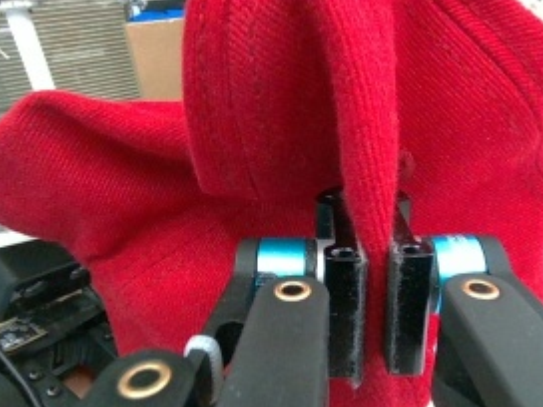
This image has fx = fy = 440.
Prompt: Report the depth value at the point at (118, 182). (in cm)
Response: 12 centimetres, roughly.

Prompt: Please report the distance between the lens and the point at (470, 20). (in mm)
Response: Estimated at 91 millimetres.

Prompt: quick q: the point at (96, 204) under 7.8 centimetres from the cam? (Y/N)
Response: N

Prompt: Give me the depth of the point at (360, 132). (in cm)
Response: Approximately 8 centimetres.

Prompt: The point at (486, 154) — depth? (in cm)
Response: The camera is 11 centimetres from the point at (486, 154).

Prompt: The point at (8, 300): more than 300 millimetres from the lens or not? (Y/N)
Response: N

